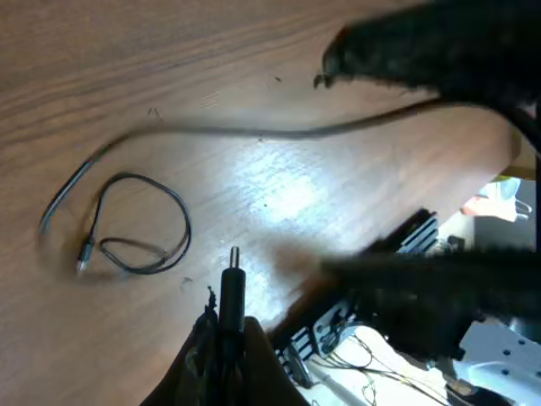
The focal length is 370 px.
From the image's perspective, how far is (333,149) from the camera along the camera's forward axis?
458mm

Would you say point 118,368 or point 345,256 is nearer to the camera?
point 118,368

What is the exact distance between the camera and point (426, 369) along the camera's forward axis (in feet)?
1.630

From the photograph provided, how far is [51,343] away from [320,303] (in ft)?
1.080

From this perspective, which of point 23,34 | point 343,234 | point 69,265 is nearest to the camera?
point 23,34

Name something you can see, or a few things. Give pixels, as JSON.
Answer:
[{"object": "strand", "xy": [271, 131]}]

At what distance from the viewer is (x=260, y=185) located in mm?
399

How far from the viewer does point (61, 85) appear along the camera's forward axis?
10.15 inches

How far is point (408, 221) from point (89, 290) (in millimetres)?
486

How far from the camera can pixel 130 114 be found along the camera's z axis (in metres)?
0.294

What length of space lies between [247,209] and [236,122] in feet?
0.306

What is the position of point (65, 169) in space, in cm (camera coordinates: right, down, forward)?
(-16.0, -2.6, 27.2)

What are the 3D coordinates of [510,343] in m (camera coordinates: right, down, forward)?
(0.237, 0.140, 0.383)

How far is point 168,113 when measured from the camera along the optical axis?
315 millimetres

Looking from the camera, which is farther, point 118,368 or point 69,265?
point 118,368

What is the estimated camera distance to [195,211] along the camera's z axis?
1.163 ft

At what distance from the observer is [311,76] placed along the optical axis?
40.9cm

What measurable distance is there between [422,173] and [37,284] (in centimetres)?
54.4
